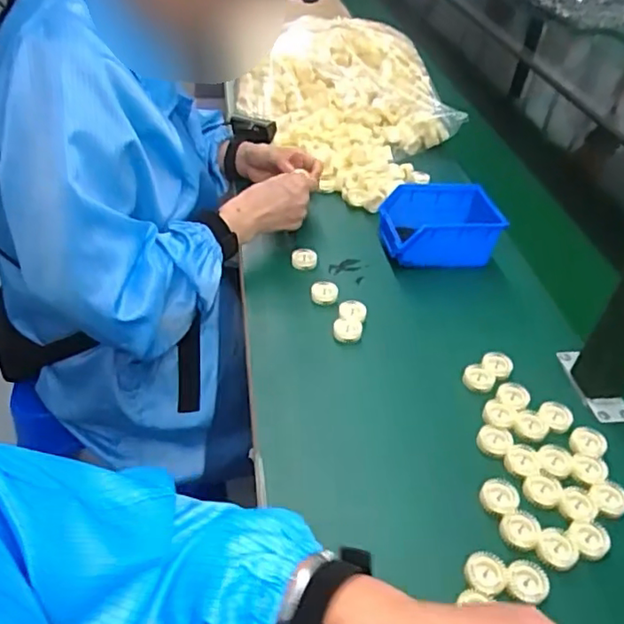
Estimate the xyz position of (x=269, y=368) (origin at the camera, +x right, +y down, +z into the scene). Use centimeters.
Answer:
(-4.9, 6.5, 68.1)

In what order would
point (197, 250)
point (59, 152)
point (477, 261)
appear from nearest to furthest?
point (59, 152), point (197, 250), point (477, 261)

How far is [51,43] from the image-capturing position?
0.575 metres

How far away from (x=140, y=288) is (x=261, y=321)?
0.519 feet

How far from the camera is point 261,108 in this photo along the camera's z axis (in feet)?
3.377

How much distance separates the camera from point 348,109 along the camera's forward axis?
1.039m

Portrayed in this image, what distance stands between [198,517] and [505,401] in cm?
34.7

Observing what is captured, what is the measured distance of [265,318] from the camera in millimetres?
723

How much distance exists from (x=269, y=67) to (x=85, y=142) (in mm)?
544

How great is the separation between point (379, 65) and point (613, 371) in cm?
77.6

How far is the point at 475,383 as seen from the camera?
0.616 meters

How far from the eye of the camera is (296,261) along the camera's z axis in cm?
75.8

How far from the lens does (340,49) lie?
1084mm

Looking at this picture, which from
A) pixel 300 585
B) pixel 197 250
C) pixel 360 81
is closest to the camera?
pixel 300 585

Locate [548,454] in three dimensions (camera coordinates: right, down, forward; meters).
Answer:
(0.222, 0.134, 0.553)

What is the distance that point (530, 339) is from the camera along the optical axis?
68.6cm

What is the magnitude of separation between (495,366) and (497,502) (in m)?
0.165

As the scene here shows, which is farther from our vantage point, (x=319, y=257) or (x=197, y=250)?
(x=319, y=257)

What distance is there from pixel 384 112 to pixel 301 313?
1.694 ft

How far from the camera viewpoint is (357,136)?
98.6 cm

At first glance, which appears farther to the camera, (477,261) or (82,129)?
(477,261)

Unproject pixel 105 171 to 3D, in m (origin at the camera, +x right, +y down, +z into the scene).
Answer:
(-0.212, -0.145, 0.606)

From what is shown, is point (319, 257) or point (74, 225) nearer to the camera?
point (74, 225)
